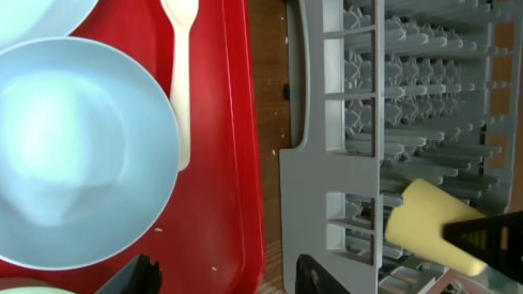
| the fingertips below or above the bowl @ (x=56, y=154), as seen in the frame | below |
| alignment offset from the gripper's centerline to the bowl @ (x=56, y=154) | left by 10.4 centimeters, down by 2.3 centimeters |
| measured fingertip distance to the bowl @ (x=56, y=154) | 15.8 centimeters |
